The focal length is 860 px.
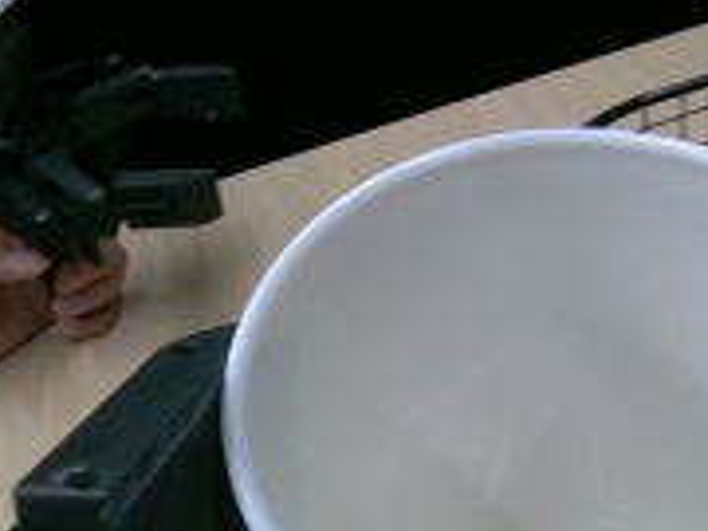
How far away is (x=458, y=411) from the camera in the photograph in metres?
0.121

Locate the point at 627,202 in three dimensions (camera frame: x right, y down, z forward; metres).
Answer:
(0.033, -0.008, 0.101)

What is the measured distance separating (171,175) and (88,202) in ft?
0.113

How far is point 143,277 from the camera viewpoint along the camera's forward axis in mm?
505

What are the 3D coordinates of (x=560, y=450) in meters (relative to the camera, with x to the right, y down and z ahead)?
(0.032, 0.029, 0.130)

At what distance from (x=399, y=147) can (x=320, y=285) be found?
462 mm

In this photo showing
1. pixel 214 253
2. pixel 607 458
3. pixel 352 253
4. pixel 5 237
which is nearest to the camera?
pixel 352 253

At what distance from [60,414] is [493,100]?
32.4cm

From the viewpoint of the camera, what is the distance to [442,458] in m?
0.124

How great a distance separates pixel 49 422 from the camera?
1.433 ft

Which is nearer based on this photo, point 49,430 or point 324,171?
point 49,430

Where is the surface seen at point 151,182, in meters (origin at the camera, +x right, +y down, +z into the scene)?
(-0.082, -0.034, 0.373)

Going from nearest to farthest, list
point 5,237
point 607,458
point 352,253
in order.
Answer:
point 352,253 < point 607,458 < point 5,237

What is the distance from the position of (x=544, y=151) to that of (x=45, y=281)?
1.326ft

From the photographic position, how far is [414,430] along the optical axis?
0.118m

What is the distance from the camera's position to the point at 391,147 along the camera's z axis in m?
0.551

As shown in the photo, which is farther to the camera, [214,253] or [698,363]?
[214,253]

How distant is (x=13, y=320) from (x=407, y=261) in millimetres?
415

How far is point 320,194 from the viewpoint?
529 millimetres

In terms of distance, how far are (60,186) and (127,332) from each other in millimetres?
119

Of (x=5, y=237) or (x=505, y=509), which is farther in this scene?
(x=5, y=237)

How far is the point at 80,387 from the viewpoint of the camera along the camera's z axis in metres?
0.451

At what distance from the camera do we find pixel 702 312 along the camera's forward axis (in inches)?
4.08
